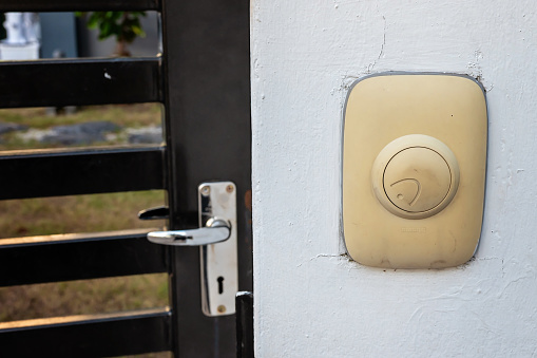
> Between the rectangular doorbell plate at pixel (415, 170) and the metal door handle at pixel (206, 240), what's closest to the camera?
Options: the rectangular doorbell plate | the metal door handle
the rectangular doorbell plate
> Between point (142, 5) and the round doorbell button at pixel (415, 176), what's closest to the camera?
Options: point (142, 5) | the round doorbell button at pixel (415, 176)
the round doorbell button at pixel (415, 176)
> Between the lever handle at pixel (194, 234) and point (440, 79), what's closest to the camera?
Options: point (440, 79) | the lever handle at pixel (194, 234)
point (440, 79)
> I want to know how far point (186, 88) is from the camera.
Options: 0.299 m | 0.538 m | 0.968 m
0.968 m
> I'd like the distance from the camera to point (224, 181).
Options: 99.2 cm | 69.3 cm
99.2 cm
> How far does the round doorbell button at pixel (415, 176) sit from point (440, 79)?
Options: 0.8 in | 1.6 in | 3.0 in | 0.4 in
3.0 in
